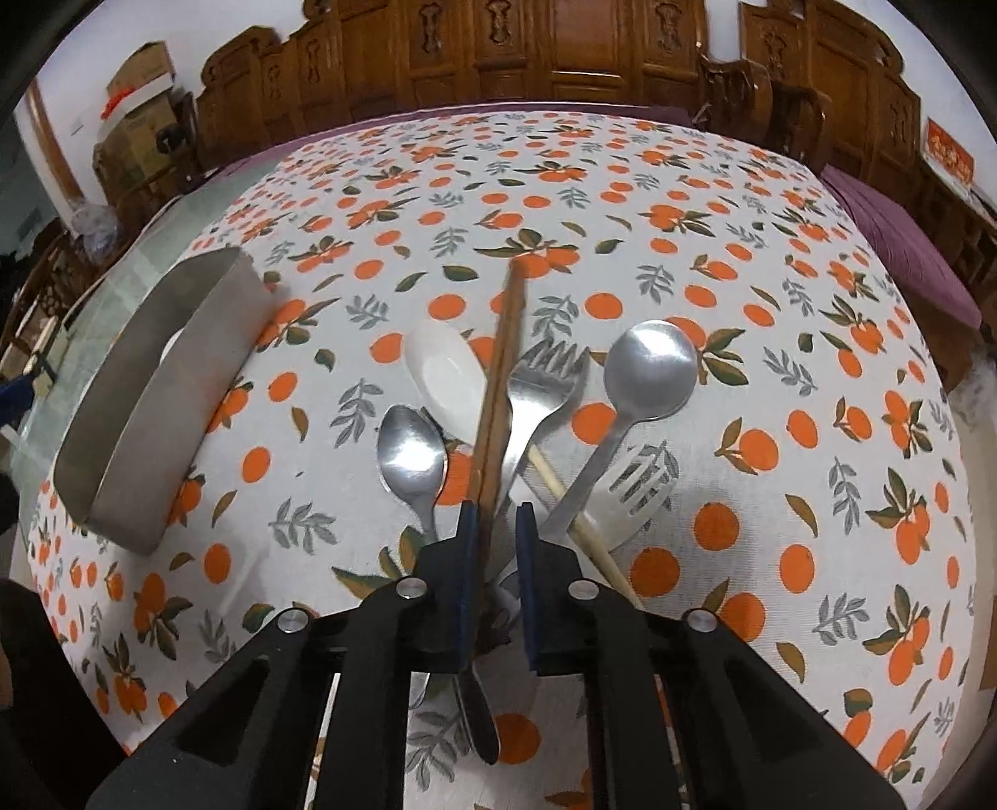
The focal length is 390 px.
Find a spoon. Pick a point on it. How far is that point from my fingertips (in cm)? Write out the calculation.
Where the fingertips would meet: pixel (499, 526), depth ≈ 12.9 cm
Spoon: pixel (410, 445), depth ≈ 15.7 cm
Forward = object depth - fingertip depth = 15.7 - 12.9 = 2.8 cm
Right of the fingertips ≈ -3.7 cm
Down from the fingertips ≈ -2.6 cm
Total distance = √(forward² + right² + down²) = √(2.8² + (-3.7)² + (-2.6)²) = 5.3 cm
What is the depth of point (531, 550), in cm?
9.7
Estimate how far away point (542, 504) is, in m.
0.144
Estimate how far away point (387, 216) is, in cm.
28.0
